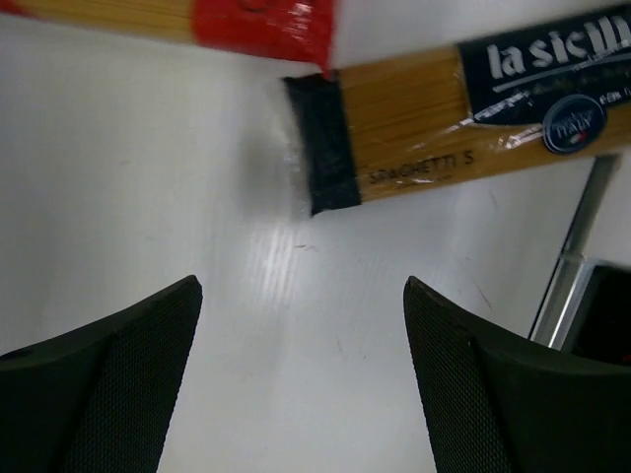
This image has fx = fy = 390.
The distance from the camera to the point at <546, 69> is 19.3 centimeters.
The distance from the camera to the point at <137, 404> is 10.0 centimeters.
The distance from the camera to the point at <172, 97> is 23.1 centimeters.
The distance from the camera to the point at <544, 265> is 25.6 centimeters.
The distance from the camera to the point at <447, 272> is 25.9 centimeters.
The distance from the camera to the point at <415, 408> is 29.1 centimeters.
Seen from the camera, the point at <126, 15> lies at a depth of 19.9 centimeters.
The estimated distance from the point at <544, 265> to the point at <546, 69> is 12.6 centimeters.
